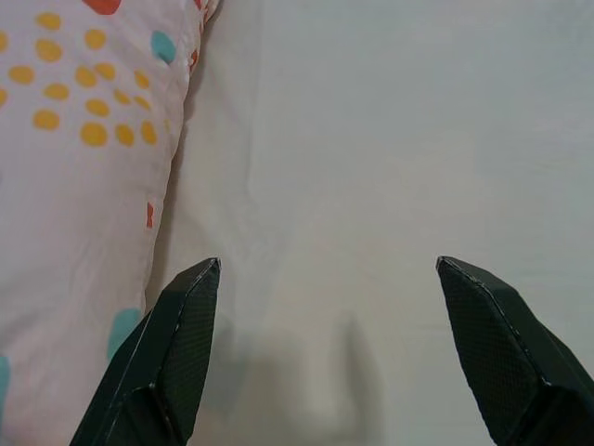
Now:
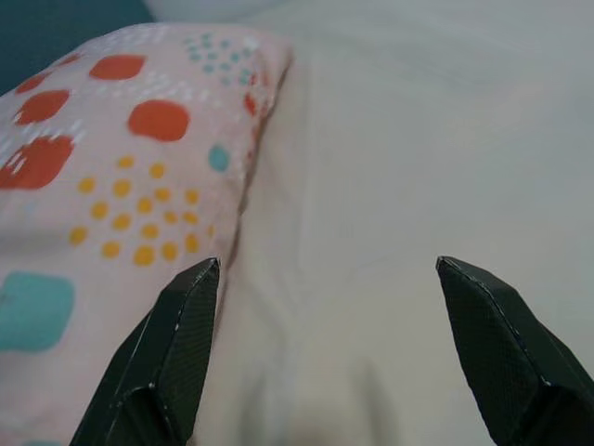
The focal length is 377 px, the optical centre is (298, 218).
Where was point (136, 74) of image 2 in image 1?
out of view
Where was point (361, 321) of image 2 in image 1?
[323, 249]
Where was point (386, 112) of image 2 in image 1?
[353, 18]
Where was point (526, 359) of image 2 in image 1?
on the gripper
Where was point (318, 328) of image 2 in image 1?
[274, 258]
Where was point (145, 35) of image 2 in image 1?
out of view
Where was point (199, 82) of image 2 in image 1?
out of view
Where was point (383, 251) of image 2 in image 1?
[349, 171]
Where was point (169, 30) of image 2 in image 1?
out of view
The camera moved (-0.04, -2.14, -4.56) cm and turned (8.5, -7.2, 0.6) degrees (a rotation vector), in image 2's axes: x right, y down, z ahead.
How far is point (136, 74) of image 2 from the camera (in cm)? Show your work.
Same point in image 1: out of view, so can't triangulate
Depth by eye ≈ 37.9 cm
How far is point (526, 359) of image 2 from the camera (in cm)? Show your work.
Same point in image 1: it moves with the camera, so can't triangulate
Depth by eye ≈ 7.0 cm
